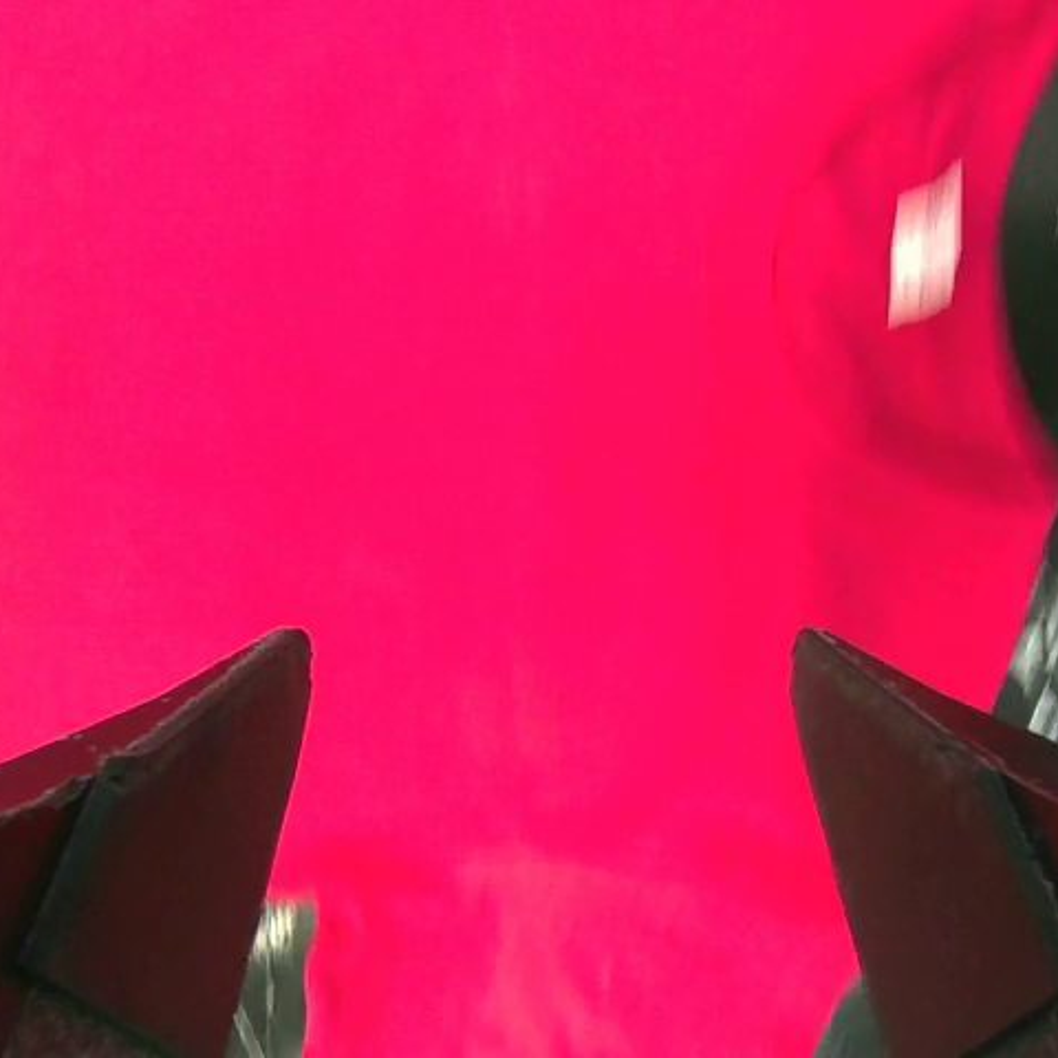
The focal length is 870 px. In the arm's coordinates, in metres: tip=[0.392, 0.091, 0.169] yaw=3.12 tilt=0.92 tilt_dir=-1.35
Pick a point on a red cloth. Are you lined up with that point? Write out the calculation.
Red cloth: pixel (364, 325)
Where the gripper would land, going straight down: (691, 599)
Gap right in the image ≈ -0.122 m
Gap up in the image ≈ 0.103 m
Image right, in the arm's axes = (cos(yaw), sin(yaw)) = (cos(3.12), sin(3.12)) = (-1.000, 0.022)
Image up, in the arm's axes = (-sin(yaw), cos(yaw)) = (-0.022, -1.000)
Move = gap right · image right + gap up · image up = -0.122 · (-1.000, 0.022) + 0.103 · (-0.022, -1.000) = (0.120, -0.106) m
Target = tip + move = (0.392, 0.091) + (0.120, -0.106) = (0.512, -0.015) m
Length of the move = √(0.120² + (-0.106)²) = 0.160 m
Lined up (within 0.02 m)? 0.160 ≥ 0.02, so no
